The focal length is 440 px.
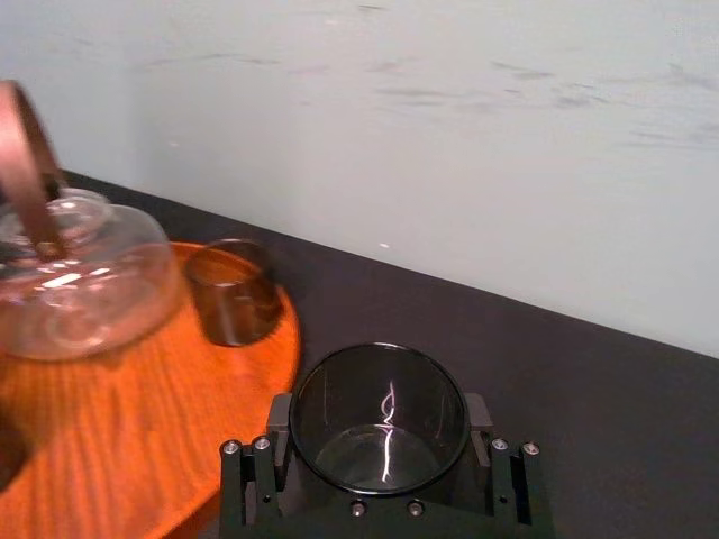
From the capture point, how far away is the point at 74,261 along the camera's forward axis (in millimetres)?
298

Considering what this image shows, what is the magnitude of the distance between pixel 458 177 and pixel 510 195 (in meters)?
0.045

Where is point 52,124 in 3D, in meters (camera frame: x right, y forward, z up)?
(-0.473, 0.669, 0.233)

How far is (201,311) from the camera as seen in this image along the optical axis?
329 millimetres

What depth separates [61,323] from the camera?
0.300 m

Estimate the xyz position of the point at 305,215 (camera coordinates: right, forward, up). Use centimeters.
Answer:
(-6.2, 48.4, 6.7)

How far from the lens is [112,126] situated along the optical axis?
23.23 inches

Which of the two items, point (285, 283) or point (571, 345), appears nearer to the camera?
point (571, 345)

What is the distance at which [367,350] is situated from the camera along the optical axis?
19.1 cm

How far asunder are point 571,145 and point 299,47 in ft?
0.805

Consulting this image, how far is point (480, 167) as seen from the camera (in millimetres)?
359

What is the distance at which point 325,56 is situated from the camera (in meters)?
0.383

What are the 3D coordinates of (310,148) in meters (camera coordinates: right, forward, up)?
(-0.051, 0.438, 0.127)

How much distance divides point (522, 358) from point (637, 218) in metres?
0.130

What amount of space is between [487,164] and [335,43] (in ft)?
0.538

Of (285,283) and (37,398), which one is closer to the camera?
(37,398)

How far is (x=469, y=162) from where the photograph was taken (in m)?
0.362

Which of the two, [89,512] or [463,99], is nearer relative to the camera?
[89,512]

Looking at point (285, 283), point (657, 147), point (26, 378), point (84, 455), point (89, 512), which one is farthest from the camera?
point (285, 283)

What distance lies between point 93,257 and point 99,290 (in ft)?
0.077

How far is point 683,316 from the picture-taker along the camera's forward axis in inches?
13.01

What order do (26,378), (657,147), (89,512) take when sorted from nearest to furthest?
(89,512), (657,147), (26,378)

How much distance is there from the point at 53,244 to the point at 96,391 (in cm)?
10.4
